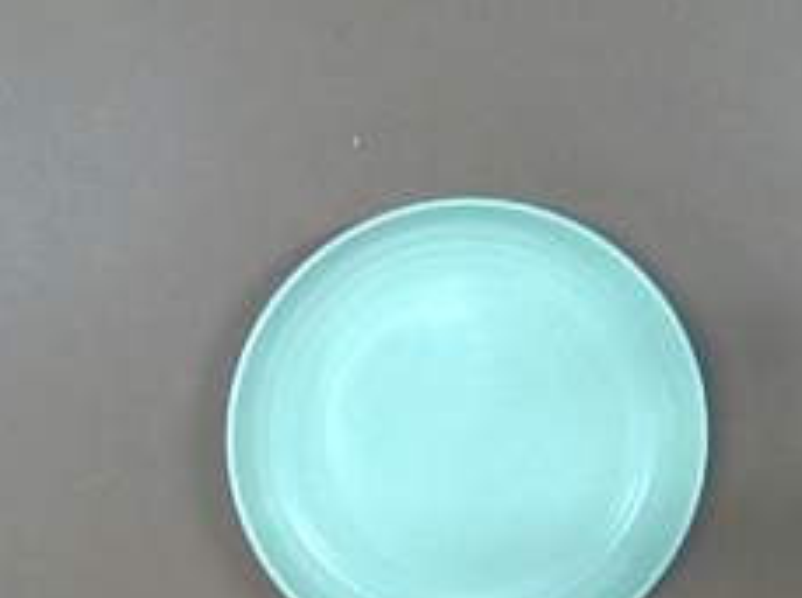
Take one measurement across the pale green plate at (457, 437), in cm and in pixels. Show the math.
Real size: about 18.5 cm
Edges: (229, 437), (705, 437)
Size in pixels = 705 - 229 = 476 px
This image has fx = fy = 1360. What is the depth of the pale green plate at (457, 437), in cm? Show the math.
Distance = focal length * real size / size in pixels = 1360 * 18.5 / 476 = 52.9 cm
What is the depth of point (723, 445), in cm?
54.0
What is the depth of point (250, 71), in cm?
52.3
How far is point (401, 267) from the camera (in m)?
0.529
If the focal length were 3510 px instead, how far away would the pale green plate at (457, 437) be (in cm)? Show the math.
Distance = focal length * real size / size in pixels = 3510 * 18.5 / 476 = 136.4 cm
